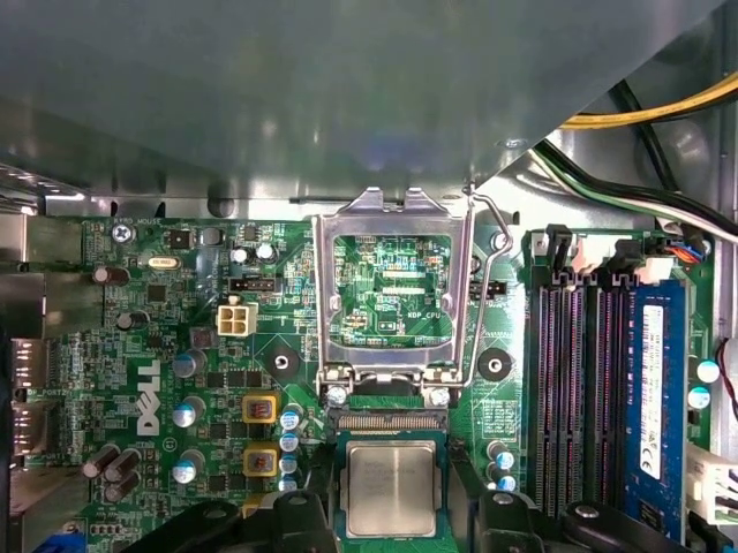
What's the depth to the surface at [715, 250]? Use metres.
0.166 m
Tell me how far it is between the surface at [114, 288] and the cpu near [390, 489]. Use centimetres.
11.7 cm
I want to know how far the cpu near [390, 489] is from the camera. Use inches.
6.0 in
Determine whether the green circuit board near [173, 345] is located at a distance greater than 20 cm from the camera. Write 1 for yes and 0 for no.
0
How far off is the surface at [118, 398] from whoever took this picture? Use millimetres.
158 mm
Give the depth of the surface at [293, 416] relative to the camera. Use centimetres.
15.3 cm
